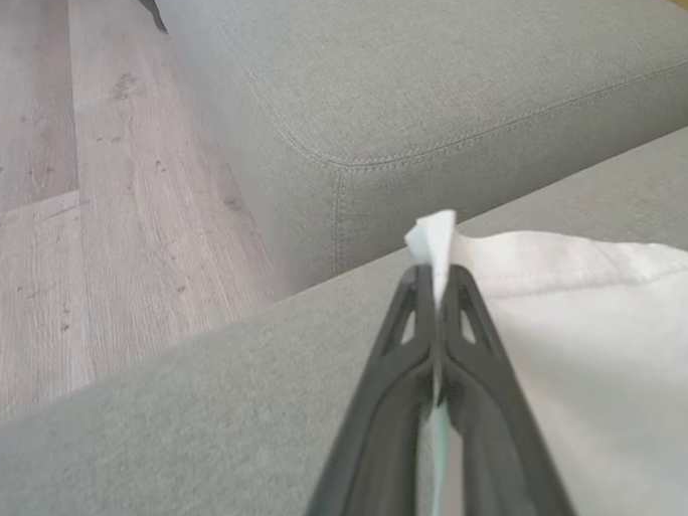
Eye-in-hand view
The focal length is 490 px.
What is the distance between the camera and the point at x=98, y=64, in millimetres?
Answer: around 1341 mm
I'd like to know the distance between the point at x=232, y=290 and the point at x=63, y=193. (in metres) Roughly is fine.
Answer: around 0.43 m
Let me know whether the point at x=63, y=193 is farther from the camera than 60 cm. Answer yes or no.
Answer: yes
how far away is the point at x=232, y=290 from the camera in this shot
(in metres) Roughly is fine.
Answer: around 0.77 m
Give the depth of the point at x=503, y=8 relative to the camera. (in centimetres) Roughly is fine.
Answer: around 51 cm
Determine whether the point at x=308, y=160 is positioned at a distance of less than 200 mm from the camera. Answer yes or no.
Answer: no
